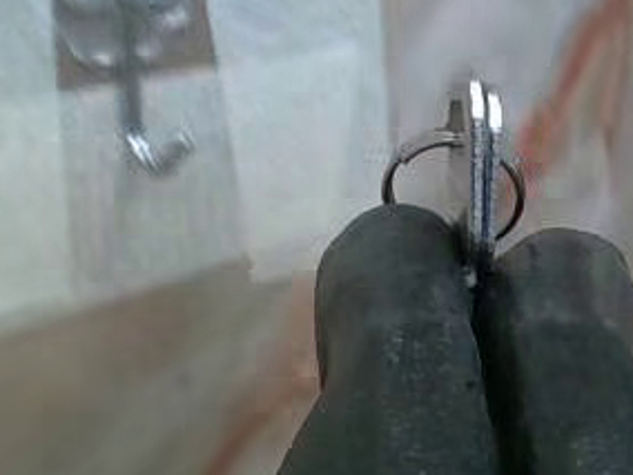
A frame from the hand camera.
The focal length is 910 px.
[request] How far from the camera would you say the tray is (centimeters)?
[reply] no tray in view
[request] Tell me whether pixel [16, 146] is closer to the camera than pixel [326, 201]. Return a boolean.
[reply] true
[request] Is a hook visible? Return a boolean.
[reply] true
